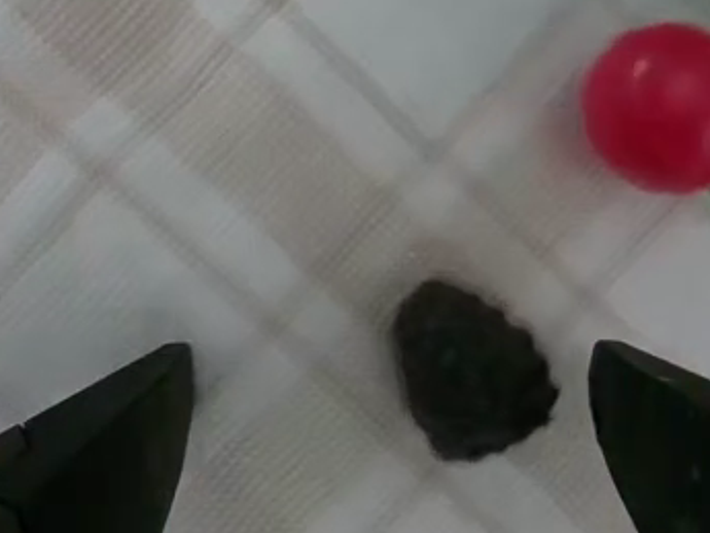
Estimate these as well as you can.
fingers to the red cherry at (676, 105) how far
0.060m
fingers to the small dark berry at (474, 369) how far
0.019m
